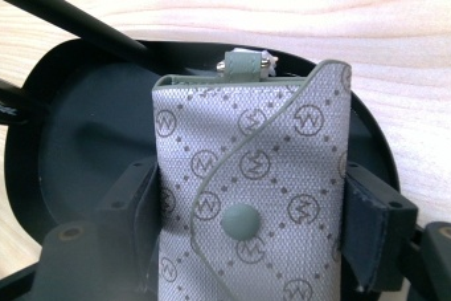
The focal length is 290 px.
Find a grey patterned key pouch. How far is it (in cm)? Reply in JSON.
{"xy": [253, 130], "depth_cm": 7.8}
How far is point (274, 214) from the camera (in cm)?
8.0
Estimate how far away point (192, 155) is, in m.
0.082
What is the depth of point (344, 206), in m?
0.084
